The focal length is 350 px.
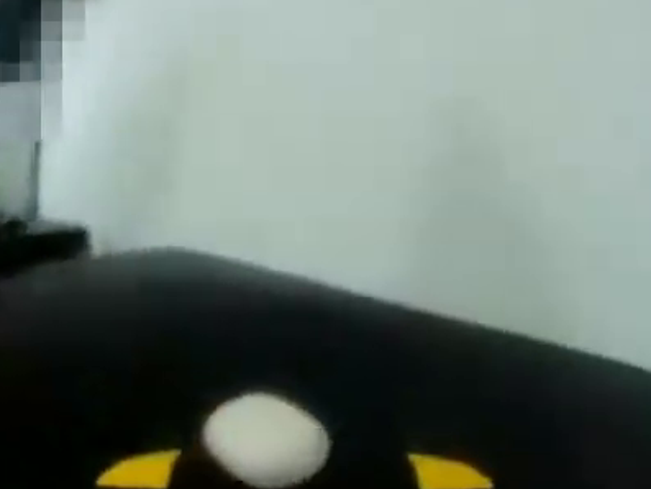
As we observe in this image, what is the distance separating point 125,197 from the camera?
0.920 meters

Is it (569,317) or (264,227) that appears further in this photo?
(264,227)

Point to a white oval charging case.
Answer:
[263,440]

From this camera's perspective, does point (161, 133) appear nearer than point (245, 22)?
No

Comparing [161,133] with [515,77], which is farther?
[161,133]

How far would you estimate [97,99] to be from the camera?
3.329 ft

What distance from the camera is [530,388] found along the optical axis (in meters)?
0.243

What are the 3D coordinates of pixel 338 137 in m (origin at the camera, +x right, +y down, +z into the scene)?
(0.022, -0.166, 0.519)

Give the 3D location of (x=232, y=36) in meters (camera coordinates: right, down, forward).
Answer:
(-0.181, -0.445, 0.622)

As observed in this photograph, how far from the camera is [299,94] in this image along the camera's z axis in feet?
1.801

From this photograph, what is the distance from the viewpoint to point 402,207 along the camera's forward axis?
0.475 m

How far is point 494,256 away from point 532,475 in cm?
30.8

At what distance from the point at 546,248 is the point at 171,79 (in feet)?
2.804

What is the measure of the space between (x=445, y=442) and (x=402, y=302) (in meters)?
0.317

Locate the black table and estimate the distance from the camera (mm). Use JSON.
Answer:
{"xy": [559, 447], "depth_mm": 161}

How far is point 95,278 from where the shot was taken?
45.8cm

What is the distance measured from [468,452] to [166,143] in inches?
33.73

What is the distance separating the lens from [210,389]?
209mm

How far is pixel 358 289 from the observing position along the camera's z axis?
1.726ft
